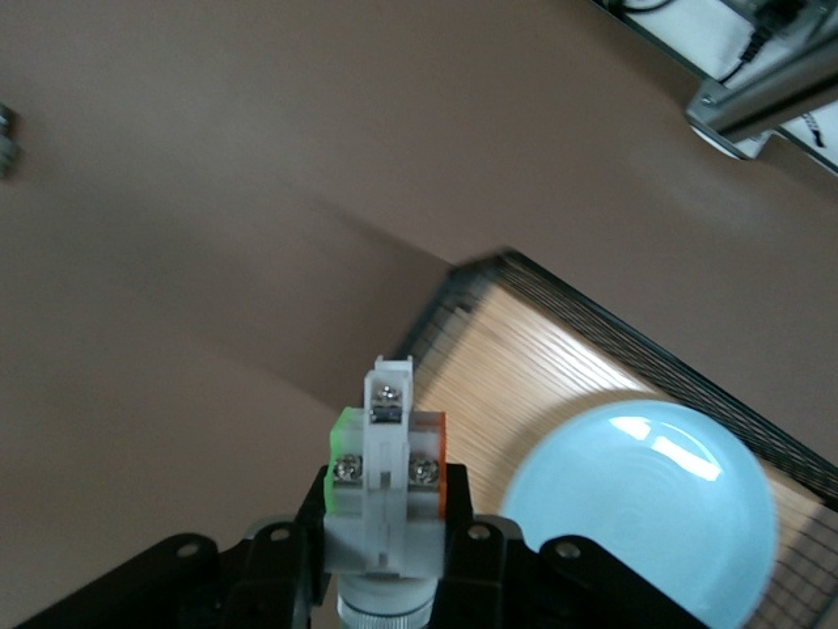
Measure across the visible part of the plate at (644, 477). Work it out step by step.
Actual size ≈ 17.9 cm
Opposite edges: (537, 446), (776, 550)
Apparent size = √((776 − 537)² + (550 − 446)²) = 261 px
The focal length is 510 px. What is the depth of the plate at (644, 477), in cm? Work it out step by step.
Distance from the camera = focal length × actual size / apparent size = 510 × 17.9 / 261 = 35.0 cm
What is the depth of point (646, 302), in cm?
49.6
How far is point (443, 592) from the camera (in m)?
0.09
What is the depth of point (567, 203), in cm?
48.7
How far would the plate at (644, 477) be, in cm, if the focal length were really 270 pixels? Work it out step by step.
Distance from the camera = focal length × actual size / apparent size = 270 × 17.9 / 261 = 18.5 cm
